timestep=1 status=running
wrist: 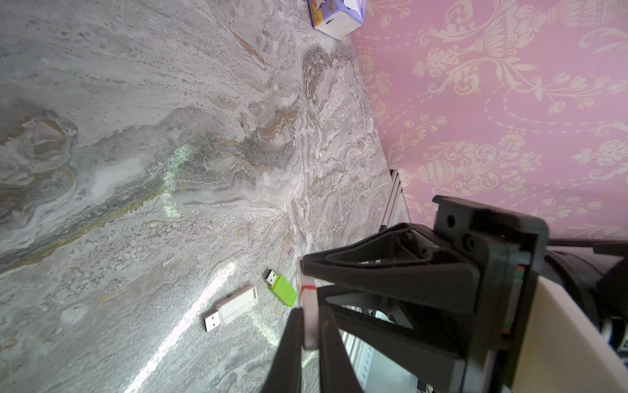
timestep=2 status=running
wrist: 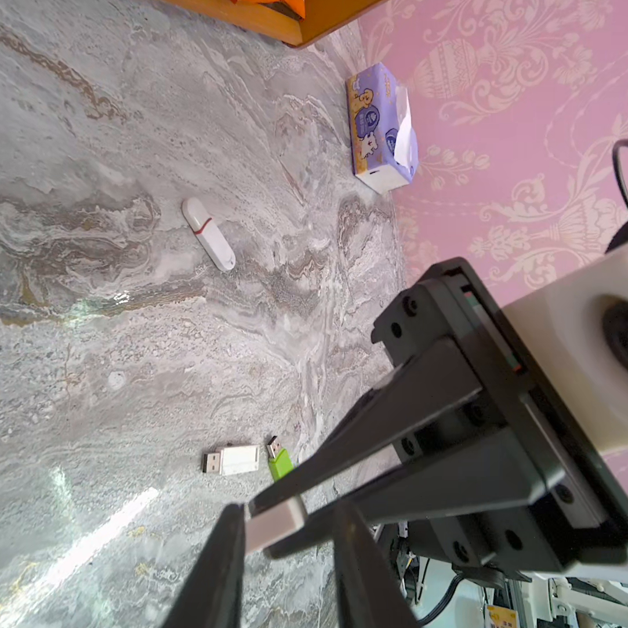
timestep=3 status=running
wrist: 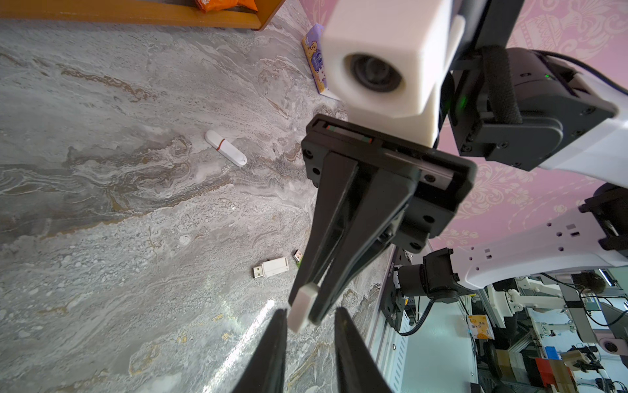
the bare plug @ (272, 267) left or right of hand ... left
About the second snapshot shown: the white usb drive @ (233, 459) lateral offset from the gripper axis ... 0.042 m to the left
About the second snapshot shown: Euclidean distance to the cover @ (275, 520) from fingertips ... 0.018 m
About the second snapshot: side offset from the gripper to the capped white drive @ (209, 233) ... 0.060 m to the left
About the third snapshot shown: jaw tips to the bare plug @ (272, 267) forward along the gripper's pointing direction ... 0.151 m
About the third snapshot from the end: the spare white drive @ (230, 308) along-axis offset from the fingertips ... 0.074 m
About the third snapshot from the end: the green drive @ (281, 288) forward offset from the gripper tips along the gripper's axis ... 0.119 m
